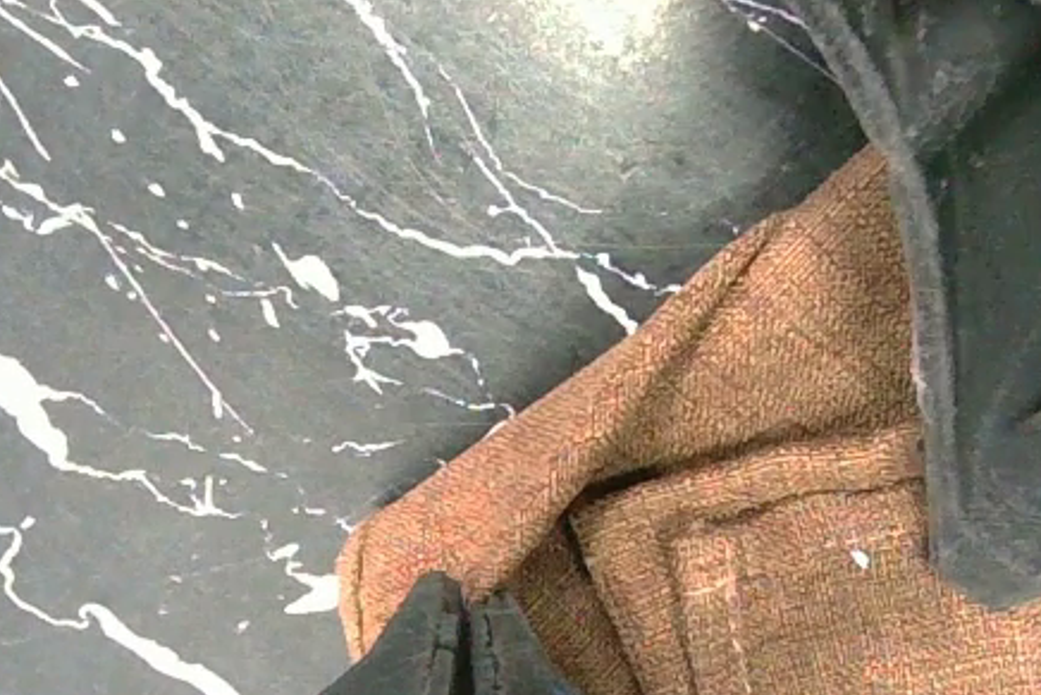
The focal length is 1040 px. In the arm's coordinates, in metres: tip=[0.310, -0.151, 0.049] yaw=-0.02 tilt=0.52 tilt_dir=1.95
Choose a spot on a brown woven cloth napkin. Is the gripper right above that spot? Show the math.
Brown woven cloth napkin: pixel (691, 512)
Where the gripper would land: (486, 548)
Gap right in the image: about 0.031 m
Gap up in the image: about 0.006 m
Image right, in the arm's axes = (cos(yaw), sin(yaw)) = (cos(-0.02), sin(-0.02)) = (1.000, -0.020)
Image up, in the arm's axes = (-sin(yaw), cos(yaw)) = (0.020, 1.000)
Move = gap right * image right + gap up * image up = 0.031 * (1.000, -0.020) + 0.006 * (0.020, 1.000) = (0.031, 0.005) m
New position = tip + move = (0.310, -0.151) + (0.031, 0.005) = (0.341, -0.146) m
Length of the move = sqrt(0.031^2 + 0.005^2) = 0.031 m
Lined up (within 0.02 m)? 0.031 >= 0.02, so no
